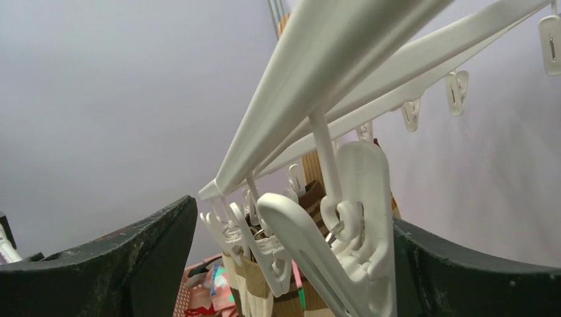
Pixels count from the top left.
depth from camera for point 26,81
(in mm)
Its depth is about 735 millimetres.
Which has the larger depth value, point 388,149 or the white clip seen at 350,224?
Farther: point 388,149
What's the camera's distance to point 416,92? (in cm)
Its depth is about 22.1 centimetres.
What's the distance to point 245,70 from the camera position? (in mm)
The depth is 906 millimetres.
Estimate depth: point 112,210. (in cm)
It's roughly 84.7 centimetres from the lens.
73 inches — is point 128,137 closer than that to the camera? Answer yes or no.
yes
